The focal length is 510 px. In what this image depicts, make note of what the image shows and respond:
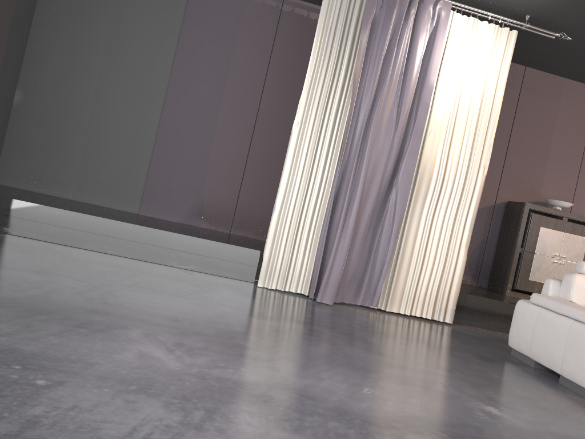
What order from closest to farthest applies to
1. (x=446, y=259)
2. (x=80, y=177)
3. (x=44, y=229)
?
(x=44, y=229)
(x=446, y=259)
(x=80, y=177)

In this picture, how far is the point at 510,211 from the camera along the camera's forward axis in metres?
5.93

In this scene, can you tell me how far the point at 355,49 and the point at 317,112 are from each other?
67cm

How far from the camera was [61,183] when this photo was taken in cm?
531

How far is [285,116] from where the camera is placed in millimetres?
5636

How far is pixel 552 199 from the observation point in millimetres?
5864

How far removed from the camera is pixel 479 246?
6.04 m

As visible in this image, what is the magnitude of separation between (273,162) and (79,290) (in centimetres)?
295

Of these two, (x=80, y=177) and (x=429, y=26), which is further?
(x=80, y=177)

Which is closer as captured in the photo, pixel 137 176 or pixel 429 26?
pixel 429 26

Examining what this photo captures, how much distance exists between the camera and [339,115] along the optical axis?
4.55m

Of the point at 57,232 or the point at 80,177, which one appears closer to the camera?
the point at 57,232

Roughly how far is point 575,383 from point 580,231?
9.70 feet

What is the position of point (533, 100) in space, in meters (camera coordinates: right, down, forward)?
(2.91, -1.13, 6.10)

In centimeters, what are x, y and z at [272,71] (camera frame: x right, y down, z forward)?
(-22, -136, 560)

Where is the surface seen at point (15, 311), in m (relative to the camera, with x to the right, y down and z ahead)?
(-1.32, 0.56, 2.42)

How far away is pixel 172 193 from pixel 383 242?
2352 millimetres

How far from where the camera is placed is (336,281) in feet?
14.3

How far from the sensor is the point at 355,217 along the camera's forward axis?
437 centimetres

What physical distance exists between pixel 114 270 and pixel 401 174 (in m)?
2.52

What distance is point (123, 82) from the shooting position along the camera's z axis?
538cm

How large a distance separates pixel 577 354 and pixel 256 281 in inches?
101

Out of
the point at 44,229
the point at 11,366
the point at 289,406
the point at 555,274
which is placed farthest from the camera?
the point at 555,274
